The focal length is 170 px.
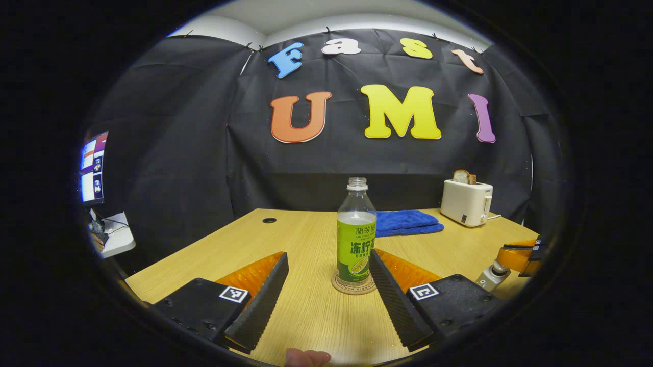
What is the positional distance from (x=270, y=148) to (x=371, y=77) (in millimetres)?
597

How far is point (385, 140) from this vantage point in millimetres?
583

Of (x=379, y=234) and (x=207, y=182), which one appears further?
(x=207, y=182)

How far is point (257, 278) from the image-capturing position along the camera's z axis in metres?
0.091

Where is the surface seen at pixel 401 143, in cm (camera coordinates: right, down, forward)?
(29.2, -19.5, 57.4)

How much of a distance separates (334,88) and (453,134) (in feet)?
1.900

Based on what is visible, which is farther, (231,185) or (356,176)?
(231,185)

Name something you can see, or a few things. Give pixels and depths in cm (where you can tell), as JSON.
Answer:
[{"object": "water bottle", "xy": [355, 239]}, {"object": "monitor", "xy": [92, 165]}, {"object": "blue towel", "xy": [405, 221], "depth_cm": 45.0}, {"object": "round coaster", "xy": [358, 289], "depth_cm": 21.1}, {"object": "white toaster", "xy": [467, 203]}, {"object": "wooden table", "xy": [306, 316]}]

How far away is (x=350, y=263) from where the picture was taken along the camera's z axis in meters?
0.213

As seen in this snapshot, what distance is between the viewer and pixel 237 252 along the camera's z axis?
1.045 ft

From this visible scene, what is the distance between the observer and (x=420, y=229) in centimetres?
40.9

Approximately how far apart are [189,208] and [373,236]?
73.7cm

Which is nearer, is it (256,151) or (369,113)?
(369,113)

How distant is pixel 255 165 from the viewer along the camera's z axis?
68.5 cm

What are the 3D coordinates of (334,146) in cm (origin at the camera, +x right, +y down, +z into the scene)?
(2.9, -18.4, 62.2)

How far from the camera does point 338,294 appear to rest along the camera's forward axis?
0.674ft

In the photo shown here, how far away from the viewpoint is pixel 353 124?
0.601 metres

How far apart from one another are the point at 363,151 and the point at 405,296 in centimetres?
59.5
